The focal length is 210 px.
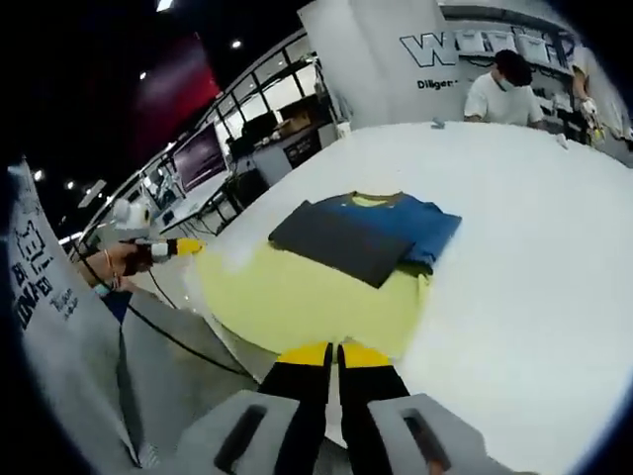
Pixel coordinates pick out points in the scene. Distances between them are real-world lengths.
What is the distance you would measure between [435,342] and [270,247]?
0.361 meters

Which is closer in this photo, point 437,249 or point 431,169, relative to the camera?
point 437,249

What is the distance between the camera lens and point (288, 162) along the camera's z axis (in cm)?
221.1

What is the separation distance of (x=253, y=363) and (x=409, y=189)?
450 millimetres

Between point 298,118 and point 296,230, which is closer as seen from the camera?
point 296,230

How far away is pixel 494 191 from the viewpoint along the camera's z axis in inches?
12.78

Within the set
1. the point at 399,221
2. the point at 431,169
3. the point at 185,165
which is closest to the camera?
the point at 399,221

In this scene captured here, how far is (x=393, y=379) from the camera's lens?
70mm

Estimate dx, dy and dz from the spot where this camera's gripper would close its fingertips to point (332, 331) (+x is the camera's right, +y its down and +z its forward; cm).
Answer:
(-0.4, 5.0, 12.1)

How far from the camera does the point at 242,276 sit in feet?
1.308

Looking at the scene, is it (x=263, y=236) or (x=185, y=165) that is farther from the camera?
(x=185, y=165)

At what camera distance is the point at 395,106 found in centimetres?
209.6

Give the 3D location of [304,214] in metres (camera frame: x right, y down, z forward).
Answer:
(-0.052, -0.075, 0.476)

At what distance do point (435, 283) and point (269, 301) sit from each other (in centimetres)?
25.2

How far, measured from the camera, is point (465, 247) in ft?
0.871

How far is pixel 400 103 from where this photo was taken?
2044 mm

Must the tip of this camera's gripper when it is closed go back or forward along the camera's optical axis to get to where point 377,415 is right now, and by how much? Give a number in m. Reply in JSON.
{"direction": "back", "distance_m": 0.079}

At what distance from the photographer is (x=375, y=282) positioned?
27.7cm

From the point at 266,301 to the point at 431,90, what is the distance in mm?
2784

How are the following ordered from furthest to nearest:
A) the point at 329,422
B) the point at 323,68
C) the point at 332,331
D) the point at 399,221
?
the point at 323,68, the point at 399,221, the point at 332,331, the point at 329,422

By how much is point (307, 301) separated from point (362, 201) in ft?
0.837

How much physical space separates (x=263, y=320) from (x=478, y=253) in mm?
339

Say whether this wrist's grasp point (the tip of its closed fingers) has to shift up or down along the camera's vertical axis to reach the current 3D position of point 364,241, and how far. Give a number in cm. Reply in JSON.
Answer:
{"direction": "up", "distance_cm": 6.4}

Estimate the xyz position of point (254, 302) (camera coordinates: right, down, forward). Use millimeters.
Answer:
(-122, 94, 333)

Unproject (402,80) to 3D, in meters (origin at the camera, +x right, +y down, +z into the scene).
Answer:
(0.915, -2.021, 1.815)

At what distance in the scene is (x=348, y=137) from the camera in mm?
1009

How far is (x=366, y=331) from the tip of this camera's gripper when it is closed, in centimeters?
12.1
